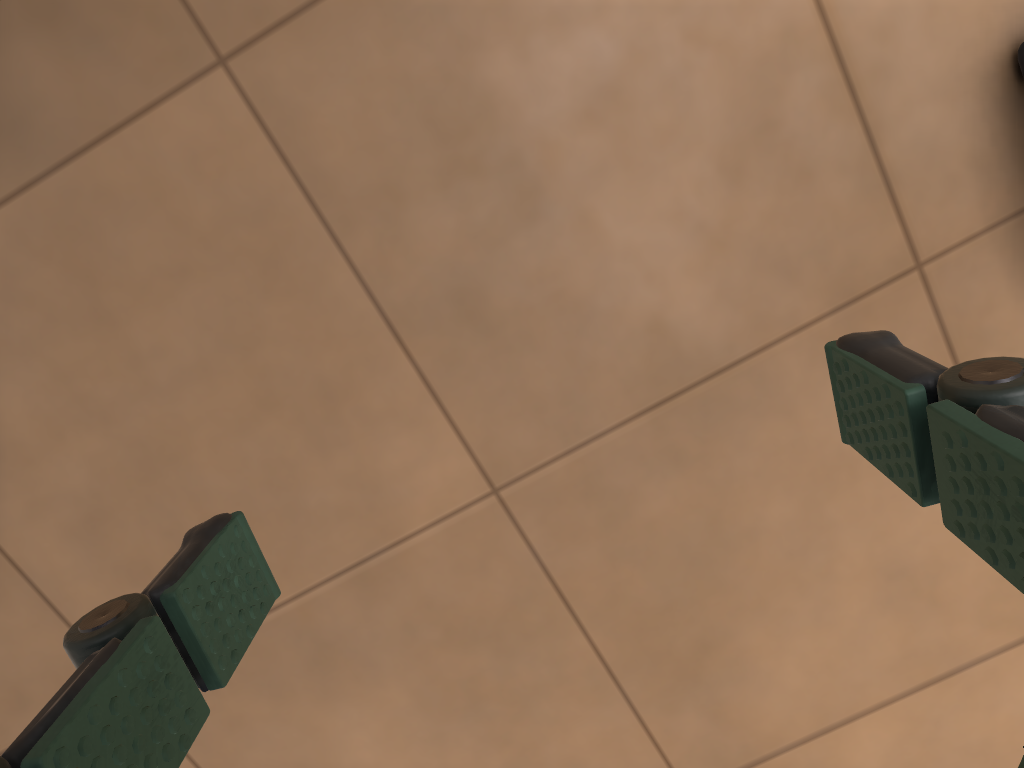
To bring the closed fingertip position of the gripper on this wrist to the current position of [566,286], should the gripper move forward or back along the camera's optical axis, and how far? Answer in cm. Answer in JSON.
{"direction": "forward", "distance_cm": 29.8}

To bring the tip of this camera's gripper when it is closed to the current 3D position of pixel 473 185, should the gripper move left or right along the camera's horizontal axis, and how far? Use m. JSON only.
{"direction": "left", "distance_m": 0.029}

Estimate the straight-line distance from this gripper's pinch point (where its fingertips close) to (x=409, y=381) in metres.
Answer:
0.322

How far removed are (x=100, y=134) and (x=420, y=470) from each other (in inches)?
11.22

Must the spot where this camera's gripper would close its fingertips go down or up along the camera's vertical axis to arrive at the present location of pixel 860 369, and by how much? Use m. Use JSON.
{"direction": "up", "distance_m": 0.024}

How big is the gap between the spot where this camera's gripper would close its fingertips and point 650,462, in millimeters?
351

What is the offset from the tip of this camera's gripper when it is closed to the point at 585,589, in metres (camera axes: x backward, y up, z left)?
(-0.366, -0.131, -0.049)

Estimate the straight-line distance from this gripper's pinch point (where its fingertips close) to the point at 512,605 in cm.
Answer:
39.5

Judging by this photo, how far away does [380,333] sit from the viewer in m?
0.471

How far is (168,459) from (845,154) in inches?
19.04

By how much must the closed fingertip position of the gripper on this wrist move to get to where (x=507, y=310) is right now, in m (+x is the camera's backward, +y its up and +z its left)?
(-0.301, 0.069, 0.008)

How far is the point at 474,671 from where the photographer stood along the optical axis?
1.816 ft

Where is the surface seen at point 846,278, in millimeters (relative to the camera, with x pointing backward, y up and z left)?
(-472, 69, -219)

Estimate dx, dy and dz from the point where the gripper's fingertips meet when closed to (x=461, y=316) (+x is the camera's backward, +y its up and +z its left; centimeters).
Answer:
(-30.1, 6.5, 3.8)

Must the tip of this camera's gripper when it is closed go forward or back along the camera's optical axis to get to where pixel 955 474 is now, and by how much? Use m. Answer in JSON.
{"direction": "back", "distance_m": 0.052}

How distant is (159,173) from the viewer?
1.431 ft

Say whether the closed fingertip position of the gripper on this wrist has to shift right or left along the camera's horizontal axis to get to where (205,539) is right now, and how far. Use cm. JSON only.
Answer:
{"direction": "left", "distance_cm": 7.3}

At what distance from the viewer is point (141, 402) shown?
47.9 centimetres

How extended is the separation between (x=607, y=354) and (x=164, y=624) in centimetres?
36.7

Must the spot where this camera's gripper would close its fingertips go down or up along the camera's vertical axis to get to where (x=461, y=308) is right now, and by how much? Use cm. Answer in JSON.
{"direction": "up", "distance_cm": 7.0}
